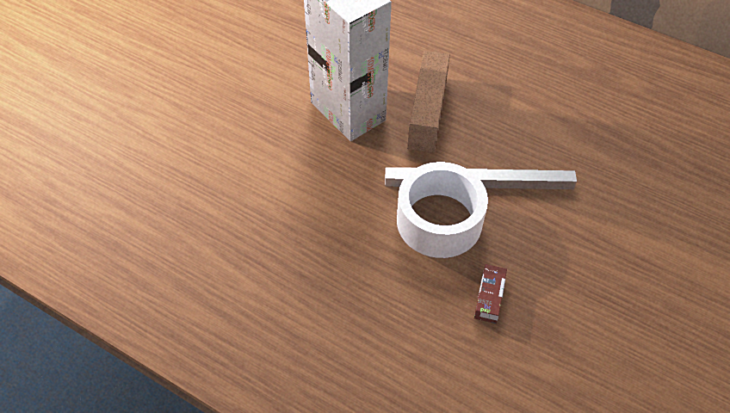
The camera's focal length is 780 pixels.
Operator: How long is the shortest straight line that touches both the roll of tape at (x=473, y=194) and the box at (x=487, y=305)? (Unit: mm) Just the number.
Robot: 32
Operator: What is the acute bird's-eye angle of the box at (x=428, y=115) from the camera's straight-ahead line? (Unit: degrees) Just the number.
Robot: 9
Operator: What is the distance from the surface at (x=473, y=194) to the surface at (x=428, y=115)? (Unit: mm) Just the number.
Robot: 118
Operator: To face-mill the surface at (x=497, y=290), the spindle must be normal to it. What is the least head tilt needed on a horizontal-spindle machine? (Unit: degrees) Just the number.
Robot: 90
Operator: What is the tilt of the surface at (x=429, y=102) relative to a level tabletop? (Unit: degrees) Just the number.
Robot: 0
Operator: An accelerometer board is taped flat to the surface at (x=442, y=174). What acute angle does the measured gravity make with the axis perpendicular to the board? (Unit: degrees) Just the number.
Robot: 88
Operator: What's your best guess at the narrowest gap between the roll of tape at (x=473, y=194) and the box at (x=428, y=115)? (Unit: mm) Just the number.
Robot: 52
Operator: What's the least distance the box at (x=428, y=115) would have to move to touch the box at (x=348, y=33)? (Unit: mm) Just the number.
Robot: 33
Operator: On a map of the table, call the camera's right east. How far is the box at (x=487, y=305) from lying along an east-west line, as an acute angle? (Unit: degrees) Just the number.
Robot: 75
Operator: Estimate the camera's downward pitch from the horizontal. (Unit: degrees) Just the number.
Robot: 55
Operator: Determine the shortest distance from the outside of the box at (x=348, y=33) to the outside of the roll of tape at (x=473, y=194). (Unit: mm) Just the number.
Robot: 108
